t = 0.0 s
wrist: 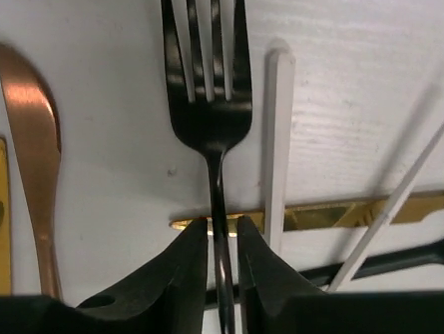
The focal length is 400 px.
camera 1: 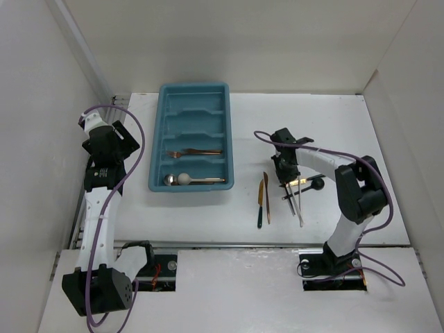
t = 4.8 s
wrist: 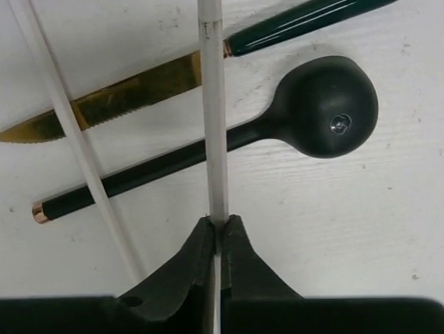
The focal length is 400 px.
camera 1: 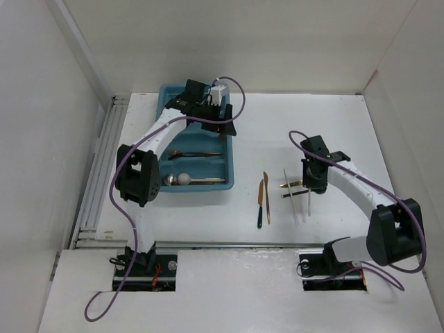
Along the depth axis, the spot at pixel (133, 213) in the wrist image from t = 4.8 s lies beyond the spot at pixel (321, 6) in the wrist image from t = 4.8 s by 4 centimeters.
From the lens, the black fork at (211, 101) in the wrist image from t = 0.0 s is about 13 centimeters away.
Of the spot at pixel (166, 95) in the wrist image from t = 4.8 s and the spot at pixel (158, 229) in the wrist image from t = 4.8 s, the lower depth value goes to the spot at pixel (166, 95) in the wrist image from t = 4.8 s.
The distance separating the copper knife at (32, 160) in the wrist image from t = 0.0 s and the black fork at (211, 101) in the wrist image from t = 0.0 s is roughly 7 centimeters.
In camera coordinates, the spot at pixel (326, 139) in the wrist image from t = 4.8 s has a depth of 17 centimeters.
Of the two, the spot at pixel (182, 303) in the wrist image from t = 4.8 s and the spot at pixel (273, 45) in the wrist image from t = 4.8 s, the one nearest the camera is the spot at pixel (182, 303) in the wrist image from t = 4.8 s.
